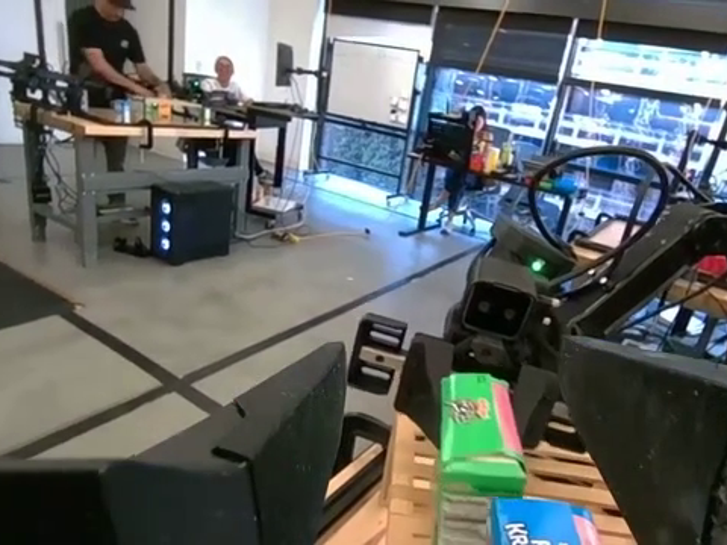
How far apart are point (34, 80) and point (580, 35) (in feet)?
12.135

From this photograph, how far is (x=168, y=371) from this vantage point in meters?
2.137

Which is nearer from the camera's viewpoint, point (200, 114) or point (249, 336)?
point (249, 336)

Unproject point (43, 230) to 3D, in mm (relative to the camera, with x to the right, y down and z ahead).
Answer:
(-2058, -268, 3333)

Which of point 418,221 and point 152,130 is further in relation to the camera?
point 418,221

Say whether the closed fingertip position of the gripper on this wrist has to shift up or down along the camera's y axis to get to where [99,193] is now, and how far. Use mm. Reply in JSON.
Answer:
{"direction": "up", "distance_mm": 488}

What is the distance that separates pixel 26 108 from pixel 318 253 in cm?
198.3

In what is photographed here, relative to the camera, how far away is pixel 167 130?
297.0 centimetres

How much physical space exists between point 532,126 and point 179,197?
2.811 m

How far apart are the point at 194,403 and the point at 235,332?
608 mm

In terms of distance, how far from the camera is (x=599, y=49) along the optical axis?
369.3 centimetres

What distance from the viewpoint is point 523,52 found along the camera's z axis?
3940 mm

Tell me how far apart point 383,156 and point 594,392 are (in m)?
4.736

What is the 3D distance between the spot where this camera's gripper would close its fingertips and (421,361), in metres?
0.248

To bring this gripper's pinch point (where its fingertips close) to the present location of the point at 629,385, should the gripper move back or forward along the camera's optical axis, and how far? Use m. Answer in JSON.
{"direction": "back", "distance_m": 0.034}

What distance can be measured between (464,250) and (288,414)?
14.781 ft

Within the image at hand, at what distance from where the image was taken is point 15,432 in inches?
66.52

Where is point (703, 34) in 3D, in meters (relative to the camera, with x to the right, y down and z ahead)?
(2.483, -1.747, 3.363)

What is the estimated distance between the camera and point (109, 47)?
9.689 ft

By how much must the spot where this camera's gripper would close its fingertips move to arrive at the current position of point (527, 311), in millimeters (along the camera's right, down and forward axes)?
(102, 8, 244)

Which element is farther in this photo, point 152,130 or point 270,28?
point 270,28

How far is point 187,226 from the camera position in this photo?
10.678 ft

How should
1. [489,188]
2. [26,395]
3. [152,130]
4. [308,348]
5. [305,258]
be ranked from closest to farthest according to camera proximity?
1. [26,395]
2. [308,348]
3. [152,130]
4. [305,258]
5. [489,188]

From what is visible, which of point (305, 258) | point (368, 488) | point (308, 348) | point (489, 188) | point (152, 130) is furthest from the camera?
point (489, 188)

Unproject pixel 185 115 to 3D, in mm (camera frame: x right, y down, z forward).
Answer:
(-1125, -998, 3229)

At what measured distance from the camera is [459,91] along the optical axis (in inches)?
166.31

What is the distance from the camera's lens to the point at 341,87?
4.664m
